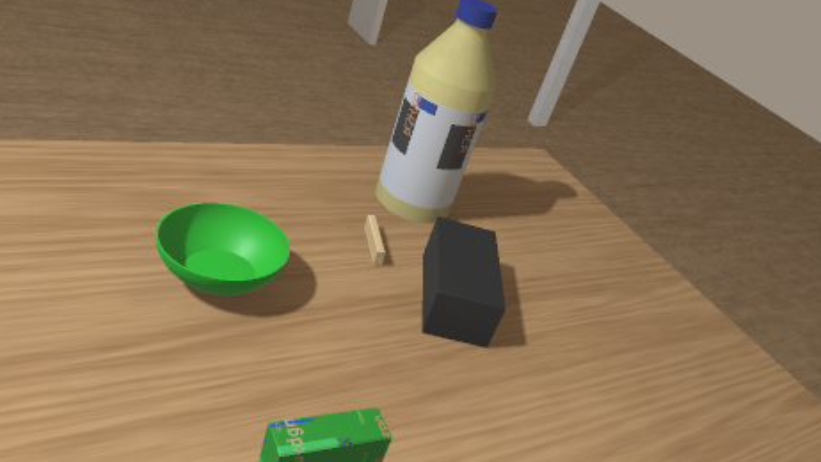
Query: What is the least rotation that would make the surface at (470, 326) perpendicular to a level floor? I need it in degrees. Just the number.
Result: 0
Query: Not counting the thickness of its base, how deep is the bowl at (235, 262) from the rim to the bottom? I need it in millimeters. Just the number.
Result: 27
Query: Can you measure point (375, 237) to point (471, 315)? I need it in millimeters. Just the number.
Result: 111
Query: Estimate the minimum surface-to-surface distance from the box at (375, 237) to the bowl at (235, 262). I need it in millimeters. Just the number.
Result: 79
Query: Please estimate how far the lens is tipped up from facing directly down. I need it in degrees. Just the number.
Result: 58
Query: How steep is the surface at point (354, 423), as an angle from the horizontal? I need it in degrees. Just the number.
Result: 0
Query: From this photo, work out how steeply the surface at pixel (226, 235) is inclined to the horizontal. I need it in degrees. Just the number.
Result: 47
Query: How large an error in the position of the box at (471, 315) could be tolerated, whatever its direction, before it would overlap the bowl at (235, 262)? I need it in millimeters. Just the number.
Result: 102
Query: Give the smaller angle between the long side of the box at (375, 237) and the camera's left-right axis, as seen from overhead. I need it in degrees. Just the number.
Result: 79
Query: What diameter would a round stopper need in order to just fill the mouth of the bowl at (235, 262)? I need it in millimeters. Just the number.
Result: 82
